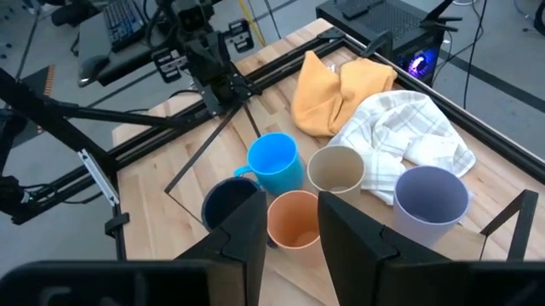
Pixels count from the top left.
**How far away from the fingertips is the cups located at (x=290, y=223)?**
30.2 centimetres

